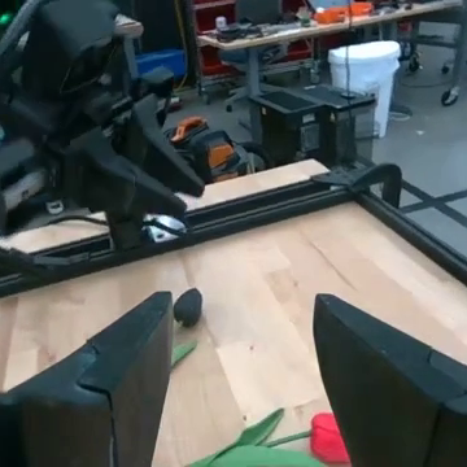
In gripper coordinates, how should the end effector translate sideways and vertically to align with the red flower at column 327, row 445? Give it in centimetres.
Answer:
right 9 cm and down 22 cm
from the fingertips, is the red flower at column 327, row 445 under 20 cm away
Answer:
no
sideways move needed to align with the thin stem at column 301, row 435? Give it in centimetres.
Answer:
right 7 cm
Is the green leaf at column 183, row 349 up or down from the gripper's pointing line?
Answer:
down
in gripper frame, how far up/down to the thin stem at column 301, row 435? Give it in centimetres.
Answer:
down 23 cm
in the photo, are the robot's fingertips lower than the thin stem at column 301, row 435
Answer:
no
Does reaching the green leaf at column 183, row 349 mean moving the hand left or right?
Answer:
left
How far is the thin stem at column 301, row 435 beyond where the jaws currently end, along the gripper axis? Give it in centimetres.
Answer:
about 18 cm
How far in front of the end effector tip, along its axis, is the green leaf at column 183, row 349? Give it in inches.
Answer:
about 12 in
